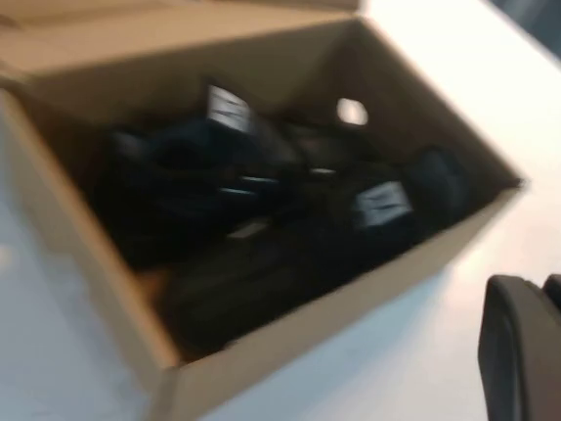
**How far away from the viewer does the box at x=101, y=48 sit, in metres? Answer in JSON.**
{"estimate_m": 0.417}

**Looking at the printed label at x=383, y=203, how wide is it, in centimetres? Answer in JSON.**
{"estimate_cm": 3.4}

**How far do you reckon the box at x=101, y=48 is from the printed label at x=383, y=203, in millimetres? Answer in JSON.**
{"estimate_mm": 226}

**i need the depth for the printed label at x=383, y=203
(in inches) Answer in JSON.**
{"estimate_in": 16.7}

